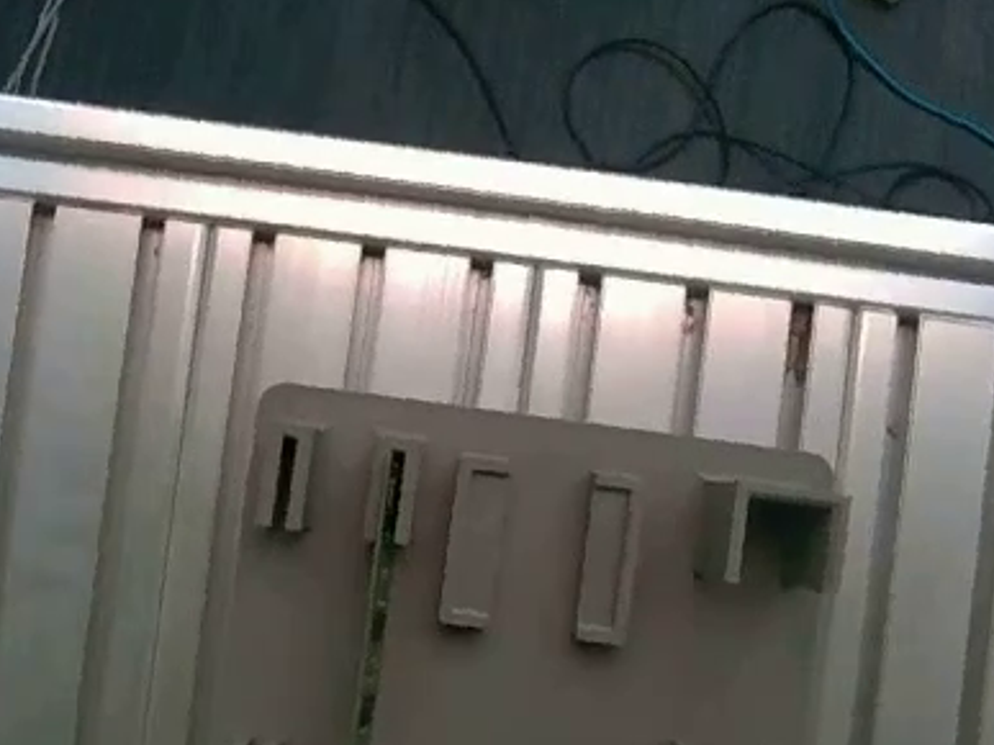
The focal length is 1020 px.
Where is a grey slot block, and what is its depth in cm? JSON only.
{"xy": [479, 512], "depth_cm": 35.1}
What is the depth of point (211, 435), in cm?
36.6
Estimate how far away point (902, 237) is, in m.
0.38
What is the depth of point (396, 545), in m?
0.36
